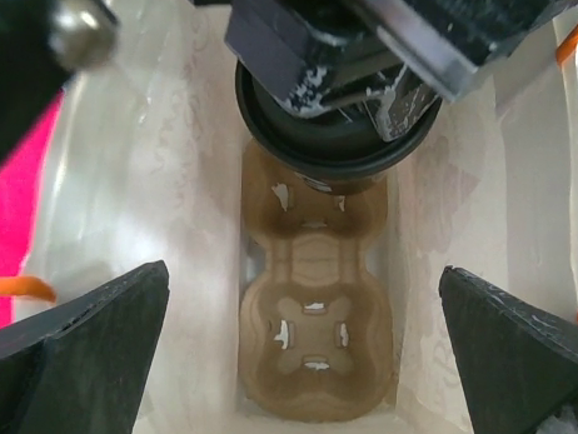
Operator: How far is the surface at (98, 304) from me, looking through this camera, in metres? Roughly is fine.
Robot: roughly 0.11 m
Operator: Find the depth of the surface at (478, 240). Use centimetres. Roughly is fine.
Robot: roughly 20 cm
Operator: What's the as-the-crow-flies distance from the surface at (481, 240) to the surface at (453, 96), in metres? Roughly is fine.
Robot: roughly 0.14 m
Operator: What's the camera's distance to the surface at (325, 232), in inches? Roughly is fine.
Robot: roughly 14 in
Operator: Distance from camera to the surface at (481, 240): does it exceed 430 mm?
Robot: nope
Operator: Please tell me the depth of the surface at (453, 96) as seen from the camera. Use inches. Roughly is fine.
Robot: roughly 3 in
